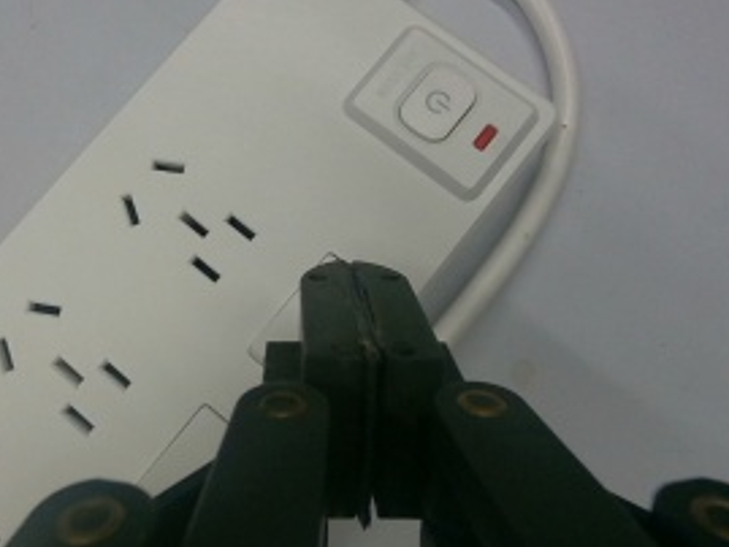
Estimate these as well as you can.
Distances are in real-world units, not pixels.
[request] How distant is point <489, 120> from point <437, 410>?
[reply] Approx. 3.5 in.
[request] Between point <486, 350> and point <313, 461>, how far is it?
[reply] Approx. 4.1 in.
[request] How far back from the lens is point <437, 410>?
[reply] Approx. 2.8 in.
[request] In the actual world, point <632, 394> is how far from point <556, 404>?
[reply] Approx. 0.8 in.
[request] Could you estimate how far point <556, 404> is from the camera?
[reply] Approx. 6.2 in.
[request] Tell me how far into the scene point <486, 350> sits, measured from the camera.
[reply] Approx. 6.3 in.
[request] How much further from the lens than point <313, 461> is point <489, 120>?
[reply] Approx. 3.2 in.
